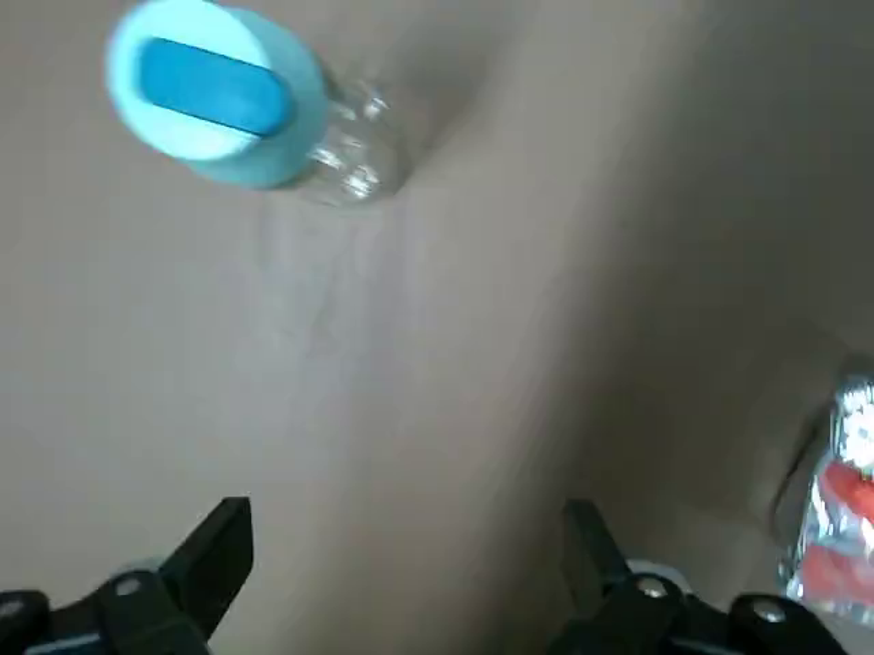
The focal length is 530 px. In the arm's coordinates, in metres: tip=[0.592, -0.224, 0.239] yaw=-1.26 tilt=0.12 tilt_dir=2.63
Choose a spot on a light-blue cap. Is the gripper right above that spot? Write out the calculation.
Light-blue cap: at (205, 88)
Going straight down, the gripper lands at: (462, 336)
Offset right in the image ≈ -0.079 m
Offset up in the image ≈ 0.129 m
Image right, in the arm's axes = (cos(yaw), sin(yaw)) = (cos(-1.26), sin(-1.26)) = (0.306, -0.952)
Image up, in the arm's axes = (-sin(yaw), cos(yaw)) = (0.952, 0.306)
Move = offset right × image right + offset up × image up = -0.079 × (0.306, -0.952) + 0.129 × (0.952, 0.306) = (0.099, 0.115) m
Goal = tip + move = (0.592, -0.224) + (0.099, 0.115) = (0.691, -0.109) m
Length of the move = √(0.099² + 0.115²) = 0.152 m
Lined up (within 0.02 m)? 0.152 ≥ 0.02, so no
